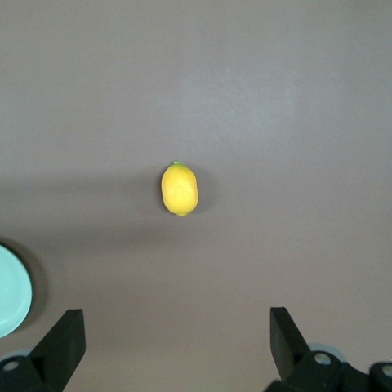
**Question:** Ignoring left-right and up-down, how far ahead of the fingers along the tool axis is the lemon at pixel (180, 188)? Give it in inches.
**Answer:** Along the tool axis, the lemon at pixel (180, 188) sits beyond the tool tip by 13.9 in.

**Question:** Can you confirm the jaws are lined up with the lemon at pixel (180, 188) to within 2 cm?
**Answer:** No.

